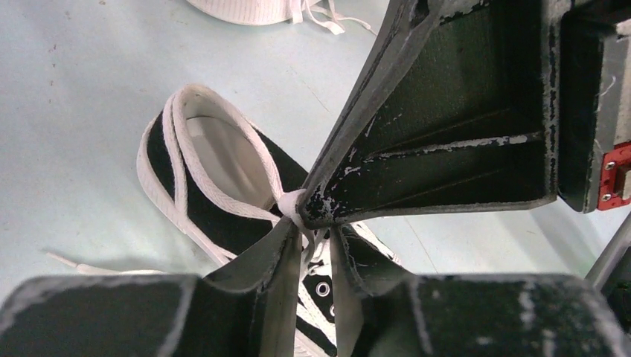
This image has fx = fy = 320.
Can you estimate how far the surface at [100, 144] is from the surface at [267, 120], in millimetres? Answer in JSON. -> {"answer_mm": 126}
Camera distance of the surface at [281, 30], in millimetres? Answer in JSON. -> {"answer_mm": 323}
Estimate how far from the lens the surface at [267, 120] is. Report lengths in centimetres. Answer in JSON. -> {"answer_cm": 28.1}
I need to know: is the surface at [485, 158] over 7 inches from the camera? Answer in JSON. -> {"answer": false}
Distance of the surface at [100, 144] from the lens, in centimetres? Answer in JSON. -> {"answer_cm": 22.2}
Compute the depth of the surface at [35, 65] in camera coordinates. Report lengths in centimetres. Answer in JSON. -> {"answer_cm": 22.4}
